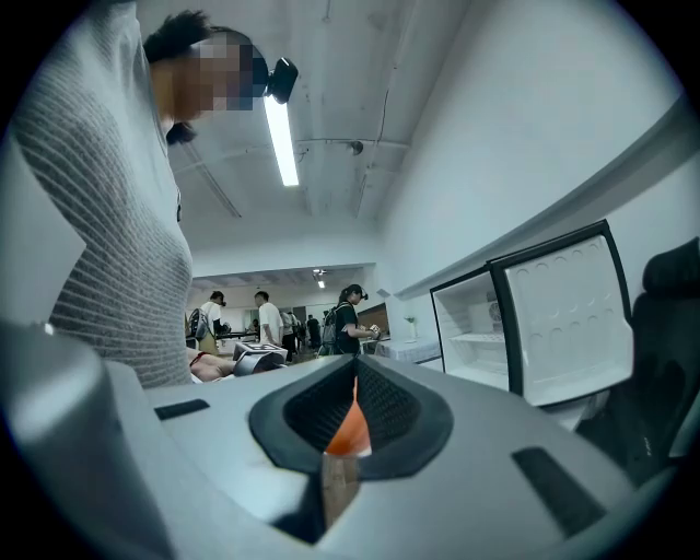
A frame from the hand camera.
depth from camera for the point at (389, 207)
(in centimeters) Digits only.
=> 252
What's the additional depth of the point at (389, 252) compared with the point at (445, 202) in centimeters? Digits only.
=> 139
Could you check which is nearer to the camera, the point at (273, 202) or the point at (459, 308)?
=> point at (459, 308)
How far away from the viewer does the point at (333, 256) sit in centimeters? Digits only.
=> 286
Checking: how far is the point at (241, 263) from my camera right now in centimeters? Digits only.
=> 257
